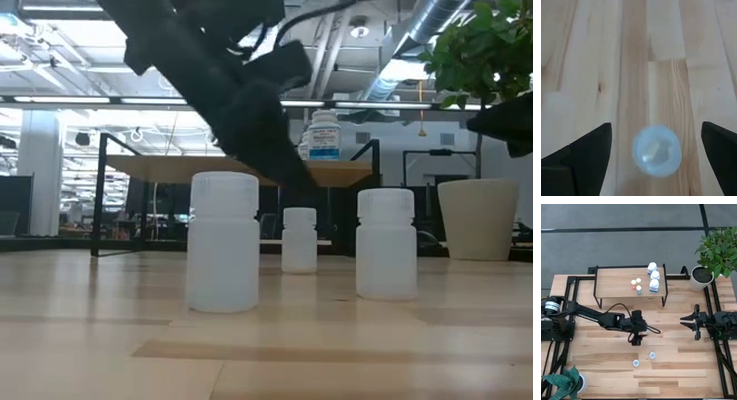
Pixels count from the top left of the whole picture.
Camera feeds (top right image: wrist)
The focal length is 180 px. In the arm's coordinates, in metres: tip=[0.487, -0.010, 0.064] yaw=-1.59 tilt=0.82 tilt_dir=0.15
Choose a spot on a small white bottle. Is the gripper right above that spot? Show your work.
Small white bottle: at (656, 151)
Spot straight below the gripper: (657, 133)
Error right in the picture: about -0.002 m
Error up in the picture: about -0.011 m
Picture right, in the arm's axes = (cos(yaw), sin(yaw)) = (cos(-1.59), sin(-1.59)) = (-0.019, -1.000)
Picture up, in the arm's axes = (-sin(yaw), cos(yaw)) = (1.000, -0.019)
Move = error right * picture right + error up * picture up = -0.002 * (-0.019, -1.000) + (-0.011) * (1.000, -0.019) = (-0.011, 0.002) m
Goal = tip + move = (0.487, -0.010) + (-0.011, 0.002) = (0.476, -0.008) m
Distance to move = sqrt((-0.011)^2 + 0.002^2) = 0.011 m
Lined up (within 0.02 m)? 0.011 < 0.02, so yes
